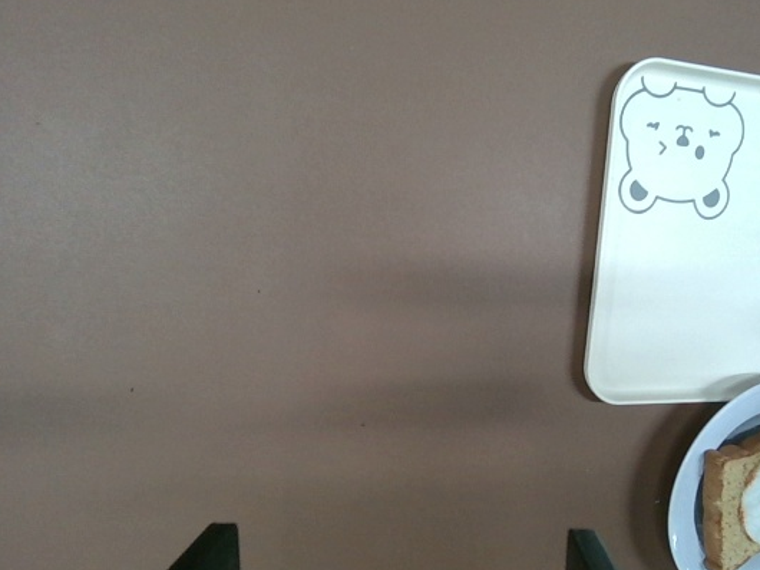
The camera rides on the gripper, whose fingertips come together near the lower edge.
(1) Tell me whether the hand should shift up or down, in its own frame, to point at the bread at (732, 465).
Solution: down
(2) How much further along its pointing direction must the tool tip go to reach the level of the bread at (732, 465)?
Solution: about 291 mm
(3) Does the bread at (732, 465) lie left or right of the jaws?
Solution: right
